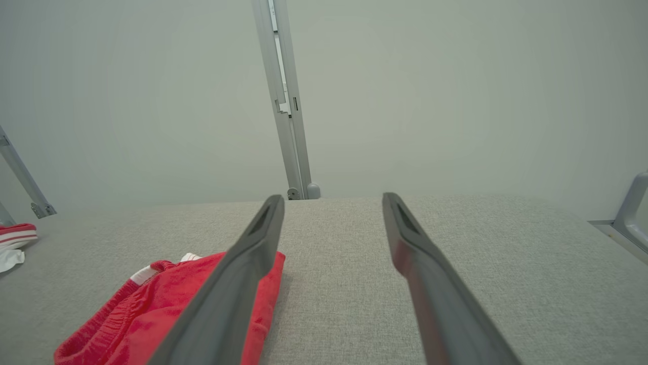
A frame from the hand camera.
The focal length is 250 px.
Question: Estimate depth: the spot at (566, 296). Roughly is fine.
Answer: 9 inches

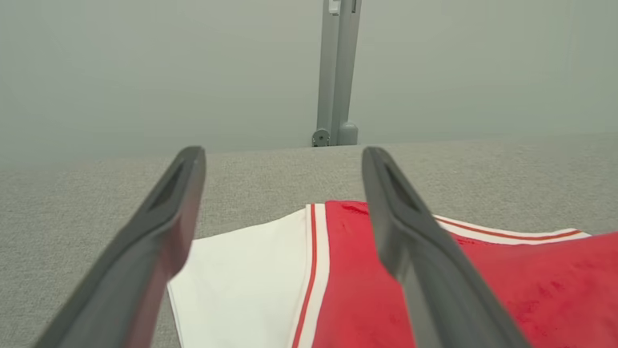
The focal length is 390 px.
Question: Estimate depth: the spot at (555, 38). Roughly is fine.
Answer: 32 inches

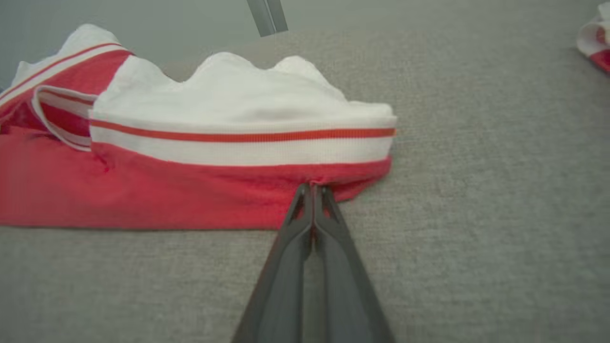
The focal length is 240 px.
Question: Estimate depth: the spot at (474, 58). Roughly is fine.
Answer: 6 inches

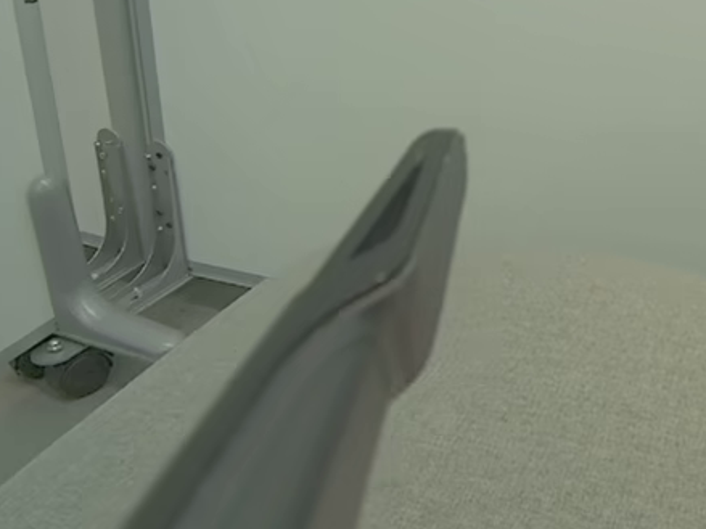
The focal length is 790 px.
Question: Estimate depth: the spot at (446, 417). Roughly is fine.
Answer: 16 inches

